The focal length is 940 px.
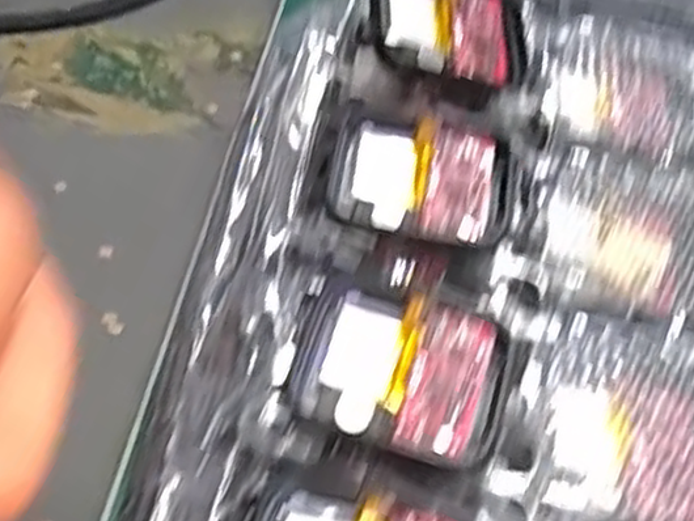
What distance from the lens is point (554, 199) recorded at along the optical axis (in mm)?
237

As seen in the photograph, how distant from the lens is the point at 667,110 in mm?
262

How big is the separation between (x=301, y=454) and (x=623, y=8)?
0.540 ft

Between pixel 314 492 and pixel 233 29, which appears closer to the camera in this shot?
pixel 314 492

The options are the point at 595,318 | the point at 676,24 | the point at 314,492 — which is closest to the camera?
the point at 314,492

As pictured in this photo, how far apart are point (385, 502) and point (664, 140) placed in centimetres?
13.0

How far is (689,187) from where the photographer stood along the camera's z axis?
0.24 meters

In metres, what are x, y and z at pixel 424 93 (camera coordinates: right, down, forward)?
(0.020, -0.042, 0.237)

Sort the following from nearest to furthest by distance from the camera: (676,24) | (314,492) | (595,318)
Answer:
(314,492)
(595,318)
(676,24)

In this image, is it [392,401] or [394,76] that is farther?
[394,76]

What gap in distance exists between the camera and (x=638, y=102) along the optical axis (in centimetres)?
26.4

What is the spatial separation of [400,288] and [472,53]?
7.5 cm

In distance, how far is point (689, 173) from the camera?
24.6 cm

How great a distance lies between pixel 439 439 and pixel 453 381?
0.043ft

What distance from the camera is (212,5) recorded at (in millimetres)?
1380

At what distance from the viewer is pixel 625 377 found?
0.702 feet

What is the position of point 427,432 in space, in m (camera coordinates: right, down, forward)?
(0.016, 0.034, 0.193)

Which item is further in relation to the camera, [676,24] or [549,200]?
[676,24]

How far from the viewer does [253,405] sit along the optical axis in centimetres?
19.4

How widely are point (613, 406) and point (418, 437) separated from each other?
0.158 feet

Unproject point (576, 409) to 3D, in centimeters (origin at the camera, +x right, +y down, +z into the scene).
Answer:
(5.0, 3.2, 21.1)

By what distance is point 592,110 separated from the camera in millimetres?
257
